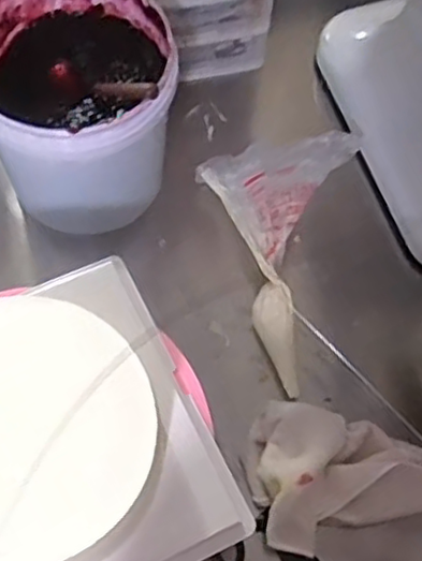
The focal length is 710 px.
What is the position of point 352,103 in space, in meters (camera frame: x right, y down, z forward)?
(0.163, -0.201, 0.842)

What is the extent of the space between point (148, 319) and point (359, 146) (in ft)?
1.244

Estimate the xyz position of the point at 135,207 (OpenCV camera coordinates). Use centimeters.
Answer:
(-8.1, -7.7, 76.8)

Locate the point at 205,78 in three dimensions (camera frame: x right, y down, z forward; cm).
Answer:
(-0.7, -24.5, 89.5)

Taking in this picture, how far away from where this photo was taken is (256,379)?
72.1 cm

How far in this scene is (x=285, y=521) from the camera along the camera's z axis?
625 mm

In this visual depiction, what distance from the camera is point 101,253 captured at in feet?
2.632

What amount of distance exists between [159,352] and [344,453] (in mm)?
220

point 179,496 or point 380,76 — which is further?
point 380,76

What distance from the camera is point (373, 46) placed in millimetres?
807

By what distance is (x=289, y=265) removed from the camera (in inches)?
32.11

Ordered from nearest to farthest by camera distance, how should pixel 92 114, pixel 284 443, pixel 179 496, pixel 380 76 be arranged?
pixel 179 496 → pixel 284 443 → pixel 92 114 → pixel 380 76

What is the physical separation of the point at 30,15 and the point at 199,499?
1.673 feet

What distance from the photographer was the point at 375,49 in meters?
0.803

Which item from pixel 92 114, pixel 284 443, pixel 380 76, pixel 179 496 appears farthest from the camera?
pixel 380 76

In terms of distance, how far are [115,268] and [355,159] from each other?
1.202 feet

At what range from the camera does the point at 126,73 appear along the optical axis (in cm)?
71.8

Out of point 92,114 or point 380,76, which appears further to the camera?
point 380,76

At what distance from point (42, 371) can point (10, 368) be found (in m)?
0.022

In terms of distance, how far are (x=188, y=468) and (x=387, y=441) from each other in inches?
8.60

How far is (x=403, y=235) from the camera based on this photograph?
797mm

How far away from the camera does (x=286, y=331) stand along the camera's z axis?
717 millimetres

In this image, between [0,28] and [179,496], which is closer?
[179,496]
